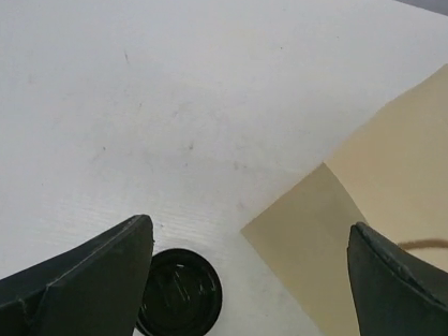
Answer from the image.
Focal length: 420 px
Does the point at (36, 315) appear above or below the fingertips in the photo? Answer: below
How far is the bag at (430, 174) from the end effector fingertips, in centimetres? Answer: 14 cm
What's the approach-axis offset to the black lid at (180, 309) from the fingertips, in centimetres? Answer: 8 cm
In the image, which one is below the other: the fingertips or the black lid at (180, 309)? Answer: the black lid at (180, 309)
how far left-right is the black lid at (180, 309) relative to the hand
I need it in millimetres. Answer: 78 mm to the left
